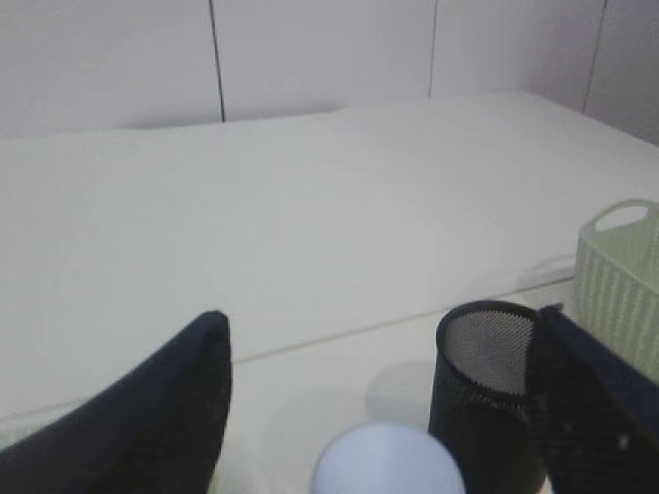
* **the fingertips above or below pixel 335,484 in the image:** above
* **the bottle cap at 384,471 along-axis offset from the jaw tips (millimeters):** 6
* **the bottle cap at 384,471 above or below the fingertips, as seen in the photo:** below
